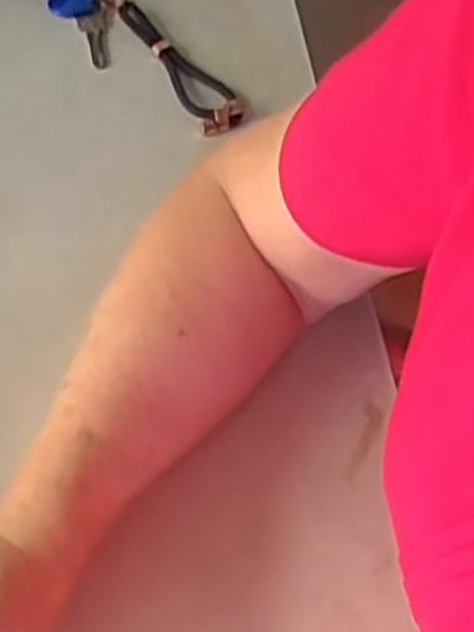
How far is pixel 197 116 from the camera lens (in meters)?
0.558

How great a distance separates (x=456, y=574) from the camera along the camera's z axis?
28.9 centimetres

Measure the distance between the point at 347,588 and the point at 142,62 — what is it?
1.277 feet

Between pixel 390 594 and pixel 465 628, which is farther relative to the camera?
pixel 390 594

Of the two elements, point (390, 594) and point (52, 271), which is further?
point (52, 271)

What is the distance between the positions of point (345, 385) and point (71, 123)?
0.864ft

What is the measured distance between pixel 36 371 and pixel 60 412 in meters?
0.088

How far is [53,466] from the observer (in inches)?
13.43

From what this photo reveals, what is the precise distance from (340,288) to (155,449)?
0.131 metres

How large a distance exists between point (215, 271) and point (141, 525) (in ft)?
0.423

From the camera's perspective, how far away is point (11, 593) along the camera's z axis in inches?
11.78

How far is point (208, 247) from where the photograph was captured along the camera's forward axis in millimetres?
398

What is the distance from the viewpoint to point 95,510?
13.39 inches

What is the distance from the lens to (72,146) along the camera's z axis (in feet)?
1.814

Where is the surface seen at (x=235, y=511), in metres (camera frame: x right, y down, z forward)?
(0.000, 0.100, 0.404)

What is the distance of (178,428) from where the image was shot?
37.9 centimetres

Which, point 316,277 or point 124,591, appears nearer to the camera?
point 124,591

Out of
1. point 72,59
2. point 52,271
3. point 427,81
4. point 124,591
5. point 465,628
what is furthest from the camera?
point 72,59

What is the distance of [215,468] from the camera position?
0.412 metres

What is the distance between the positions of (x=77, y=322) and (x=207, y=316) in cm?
10.8

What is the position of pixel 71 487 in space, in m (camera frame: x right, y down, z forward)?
(-0.071, 0.074, 0.334)

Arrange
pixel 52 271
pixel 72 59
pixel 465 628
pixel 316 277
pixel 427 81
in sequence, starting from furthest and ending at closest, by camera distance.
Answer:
pixel 72 59 > pixel 52 271 > pixel 316 277 > pixel 427 81 > pixel 465 628

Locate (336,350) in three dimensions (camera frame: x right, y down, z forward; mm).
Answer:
(54, 21, 460)
